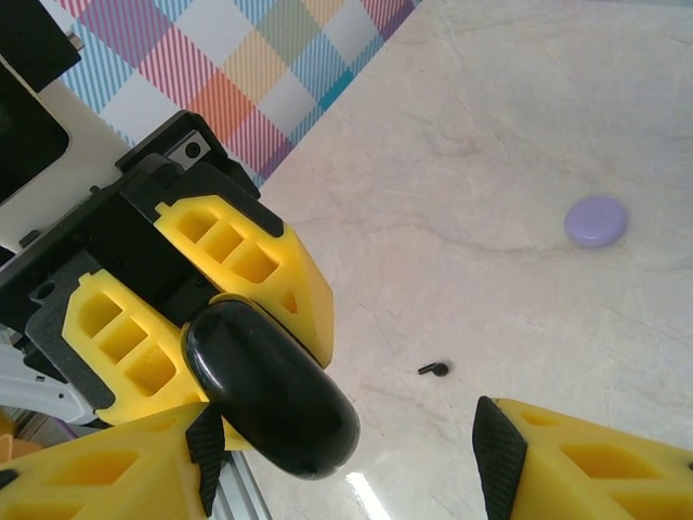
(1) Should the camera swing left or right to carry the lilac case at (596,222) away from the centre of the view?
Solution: left
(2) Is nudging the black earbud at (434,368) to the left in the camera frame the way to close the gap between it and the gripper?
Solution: yes
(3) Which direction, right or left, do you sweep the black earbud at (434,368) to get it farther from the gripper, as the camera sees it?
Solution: right
